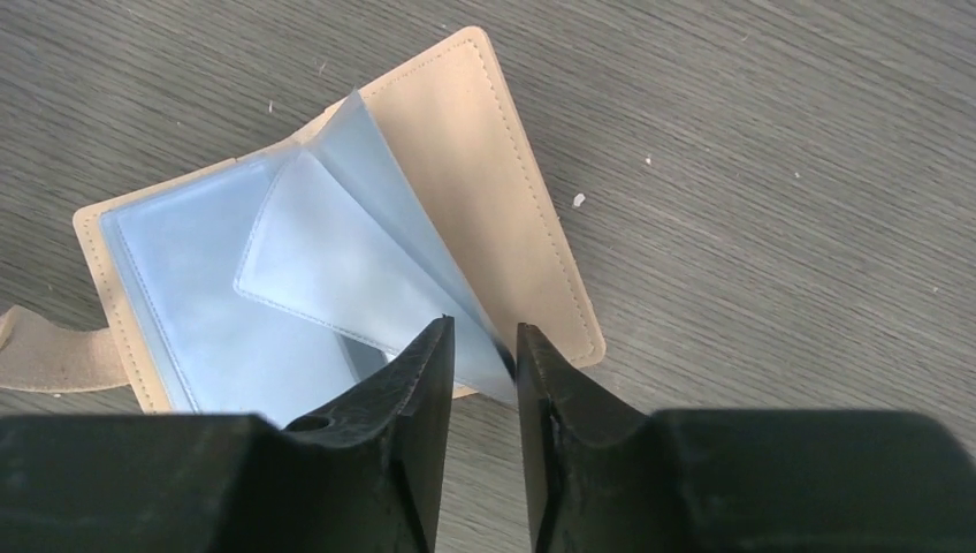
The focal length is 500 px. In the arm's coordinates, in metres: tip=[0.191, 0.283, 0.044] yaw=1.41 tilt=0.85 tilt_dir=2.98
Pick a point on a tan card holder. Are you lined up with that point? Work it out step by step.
Tan card holder: pixel (439, 103)
Where the gripper would land if lowered straight down: (480, 334)
Offset right in the picture ≈ -0.014 m
Offset up in the picture ≈ 0.071 m
Picture right, in the arm's axes = (cos(yaw), sin(yaw)) = (cos(1.41), sin(1.41)) = (0.160, 0.987)
Picture up, in the arm's axes = (-sin(yaw), cos(yaw)) = (-0.987, 0.160)
Move = offset right × picture right + offset up × picture up = -0.014 × (0.160, 0.987) + 0.071 × (-0.987, 0.160) = (-0.072, -0.002) m
Goal = tip + move = (0.191, 0.283) + (-0.072, -0.002) = (0.119, 0.281) m
Length of the move = √((-0.072)² + (-0.002)²) = 0.072 m
Lined up (within 0.02 m)? 0.072 ≥ 0.02, so no
